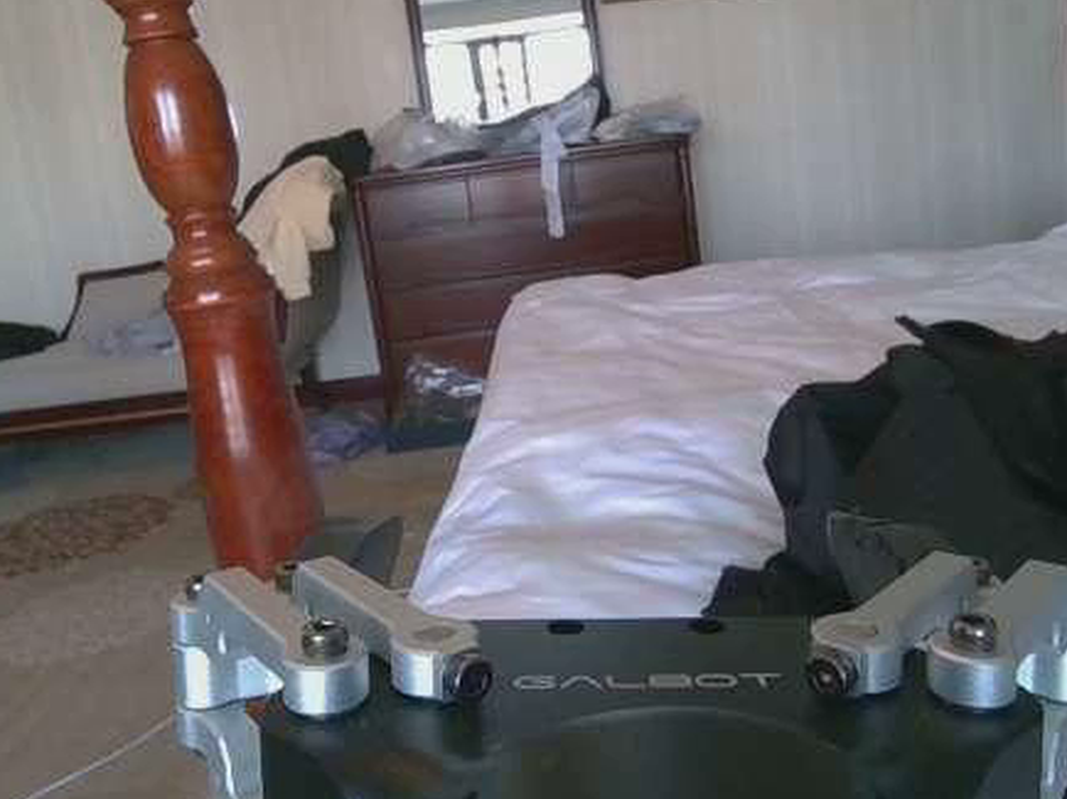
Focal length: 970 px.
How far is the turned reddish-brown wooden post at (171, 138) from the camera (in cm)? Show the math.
Actual span ≈ 7.3 cm
Edges: (132, 148), (228, 126)
Span in the image = √((228 - 132)² + (148 - 126)²) = 98 px
Depth = focal length · actual span / span in the image = 970 · 7.3 / 98 = 72.3 cm
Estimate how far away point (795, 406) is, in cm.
60.9
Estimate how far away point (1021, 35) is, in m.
3.738
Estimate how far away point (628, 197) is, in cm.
333.0
